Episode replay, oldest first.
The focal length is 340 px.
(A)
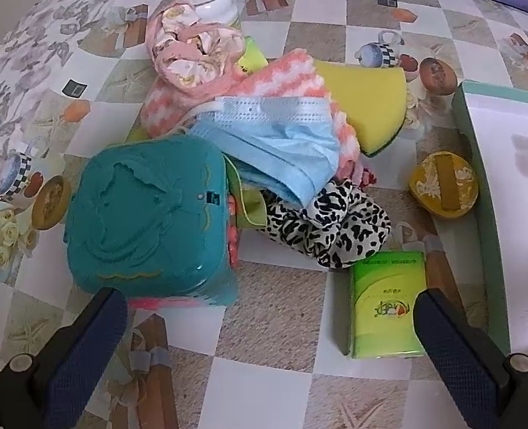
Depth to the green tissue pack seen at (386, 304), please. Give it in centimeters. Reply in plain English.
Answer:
It's about 18.0cm away.
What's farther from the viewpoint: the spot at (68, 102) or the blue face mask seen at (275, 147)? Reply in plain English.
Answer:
It's the spot at (68, 102).
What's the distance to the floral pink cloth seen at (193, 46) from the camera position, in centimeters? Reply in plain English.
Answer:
Looks like 22.1cm.
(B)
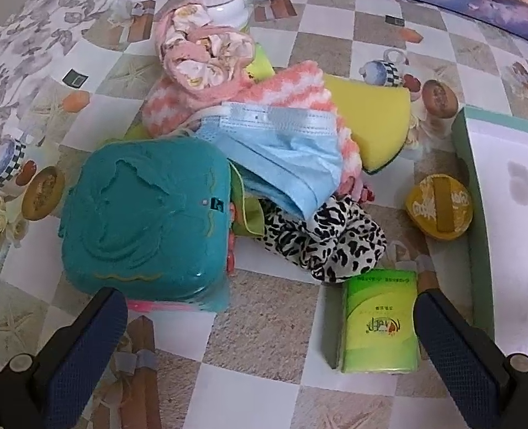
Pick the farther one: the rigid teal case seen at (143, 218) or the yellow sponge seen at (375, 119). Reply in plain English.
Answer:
It's the yellow sponge.
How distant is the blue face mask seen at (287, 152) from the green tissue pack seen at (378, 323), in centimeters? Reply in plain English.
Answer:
Around 11.1cm, point to point.
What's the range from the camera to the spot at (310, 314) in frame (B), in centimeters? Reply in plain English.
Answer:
Estimated at 20.9cm.
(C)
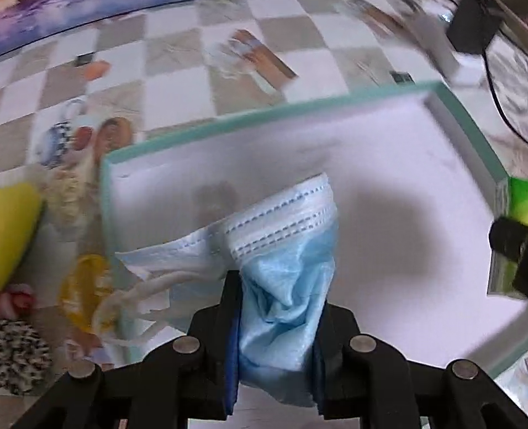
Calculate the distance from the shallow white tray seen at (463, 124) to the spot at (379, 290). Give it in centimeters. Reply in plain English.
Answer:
About 16.6cm, straight-line.
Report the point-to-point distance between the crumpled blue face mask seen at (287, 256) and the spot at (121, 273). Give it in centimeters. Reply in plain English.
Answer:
~12.6cm
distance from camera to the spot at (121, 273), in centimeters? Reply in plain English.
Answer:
About 18.9cm from the camera.
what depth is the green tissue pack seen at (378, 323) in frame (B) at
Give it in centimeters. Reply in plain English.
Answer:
Looks like 18.1cm.
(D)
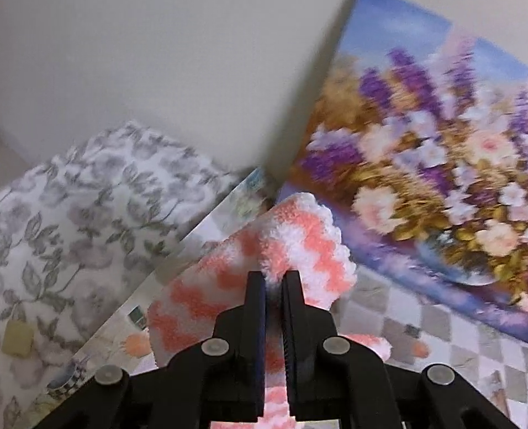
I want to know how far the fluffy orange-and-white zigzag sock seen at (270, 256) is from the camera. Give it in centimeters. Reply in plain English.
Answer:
11.8cm, roughly.
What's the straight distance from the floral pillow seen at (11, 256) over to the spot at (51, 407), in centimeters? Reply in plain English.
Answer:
Close to 22.1cm.
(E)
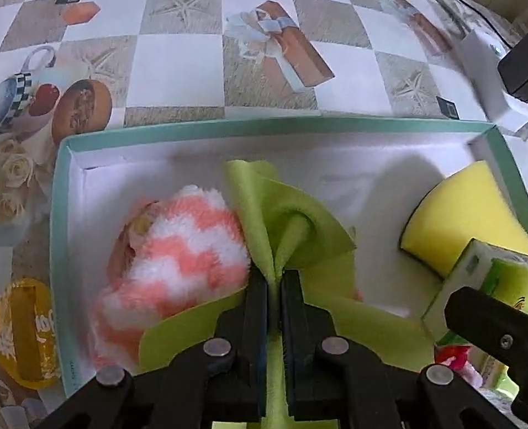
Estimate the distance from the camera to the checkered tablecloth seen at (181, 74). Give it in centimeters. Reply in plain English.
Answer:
Maybe 20.2cm.
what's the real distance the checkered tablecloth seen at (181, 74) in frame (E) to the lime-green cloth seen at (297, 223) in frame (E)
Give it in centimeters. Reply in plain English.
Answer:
Straight line: 13.8cm.
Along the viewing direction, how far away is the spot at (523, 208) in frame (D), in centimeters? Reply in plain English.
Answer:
Maybe 40.8cm.
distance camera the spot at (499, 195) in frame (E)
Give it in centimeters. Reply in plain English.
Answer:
Close to 18.1cm.
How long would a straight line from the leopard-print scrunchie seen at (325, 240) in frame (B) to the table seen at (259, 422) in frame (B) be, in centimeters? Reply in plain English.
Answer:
I get 11.8cm.
